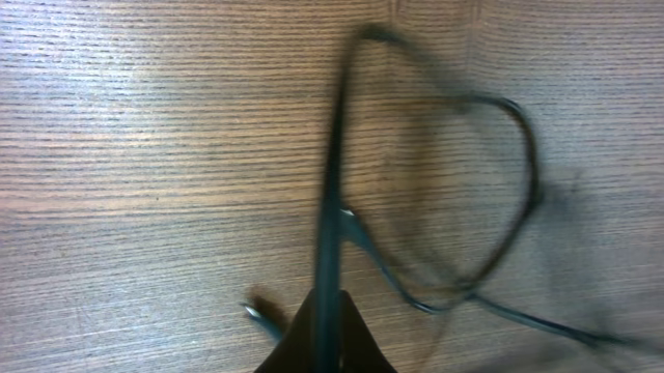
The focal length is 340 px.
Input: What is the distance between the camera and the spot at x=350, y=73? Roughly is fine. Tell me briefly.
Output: Approximately 141 mm.
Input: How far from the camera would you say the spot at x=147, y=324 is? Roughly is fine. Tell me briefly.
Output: Somewhere near 159 mm.
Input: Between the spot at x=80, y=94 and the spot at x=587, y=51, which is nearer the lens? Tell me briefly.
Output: Going with the spot at x=80, y=94.
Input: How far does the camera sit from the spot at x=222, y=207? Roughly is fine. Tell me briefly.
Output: It's roughly 149 mm from the lens.
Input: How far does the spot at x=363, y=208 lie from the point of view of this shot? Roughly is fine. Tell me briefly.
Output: Depth: 159 mm.
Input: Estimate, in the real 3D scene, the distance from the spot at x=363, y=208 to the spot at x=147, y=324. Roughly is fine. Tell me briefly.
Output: About 117 mm apart.
